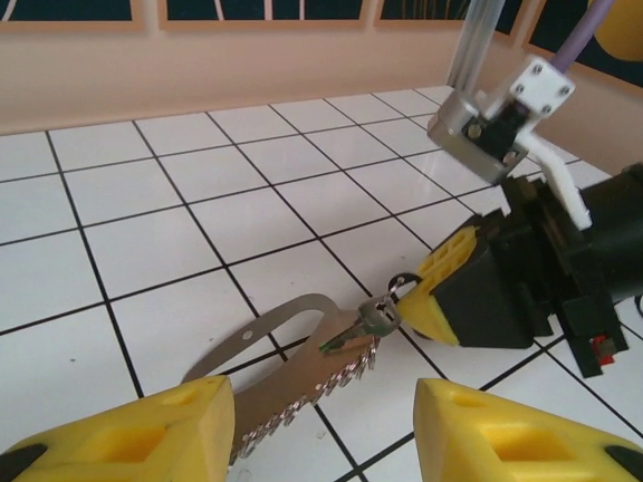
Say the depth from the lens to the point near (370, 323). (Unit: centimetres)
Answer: It's roughly 25.4 cm from the lens.
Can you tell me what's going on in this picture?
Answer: A black robot arm with yellow gripper fingers holds a small metallic item over a flat brown piece with a jagged edge on a white tiled surface, seen from between another pair of yellow fingers.
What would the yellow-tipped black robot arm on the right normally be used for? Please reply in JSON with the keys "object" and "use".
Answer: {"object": "robot arm with gripper", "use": "gripping and moving objects"}
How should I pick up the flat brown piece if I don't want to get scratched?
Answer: Away from its jagged edge
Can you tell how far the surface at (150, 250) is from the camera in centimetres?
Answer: It's about 39.4 cm away.
